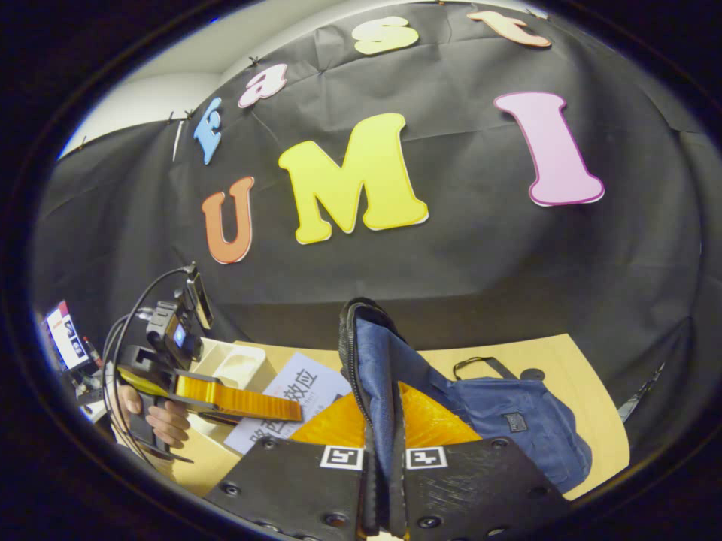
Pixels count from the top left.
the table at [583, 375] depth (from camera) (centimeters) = 31
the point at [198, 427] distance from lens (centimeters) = 25
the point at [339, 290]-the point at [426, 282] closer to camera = point at [426, 282]
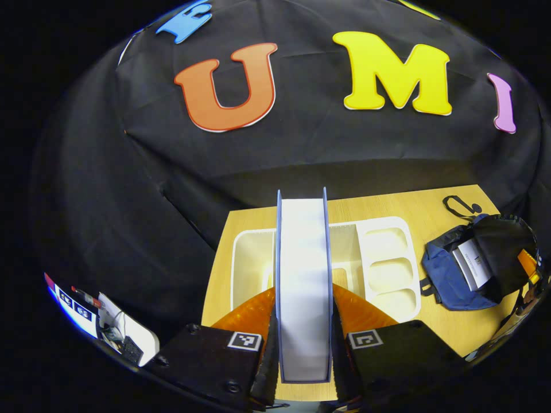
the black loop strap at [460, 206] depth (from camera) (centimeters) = 40
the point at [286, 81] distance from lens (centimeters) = 33
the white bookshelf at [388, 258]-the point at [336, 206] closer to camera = white bookshelf at [388, 258]
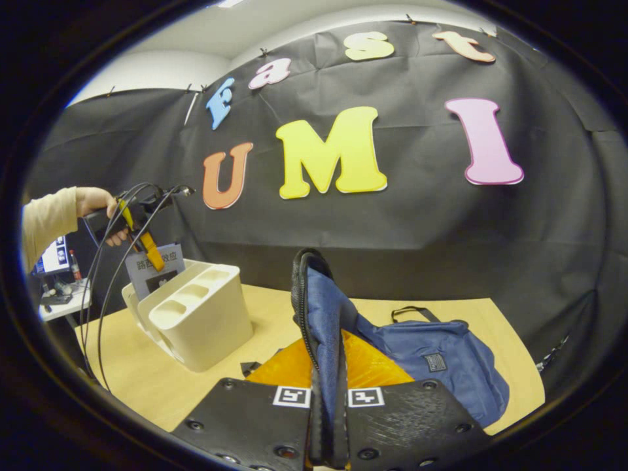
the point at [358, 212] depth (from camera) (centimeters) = 59
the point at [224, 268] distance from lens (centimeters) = 45
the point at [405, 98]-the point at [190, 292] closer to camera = point at [190, 292]
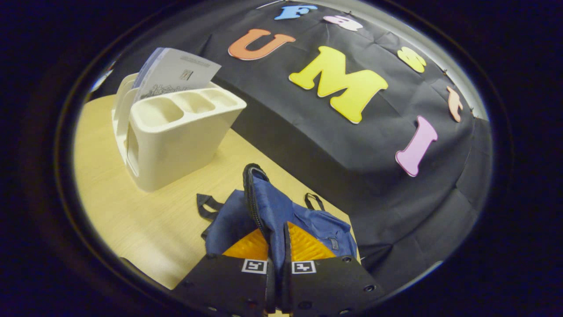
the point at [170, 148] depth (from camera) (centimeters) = 17
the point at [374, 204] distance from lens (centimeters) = 57
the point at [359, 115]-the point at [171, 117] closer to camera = point at [171, 117]
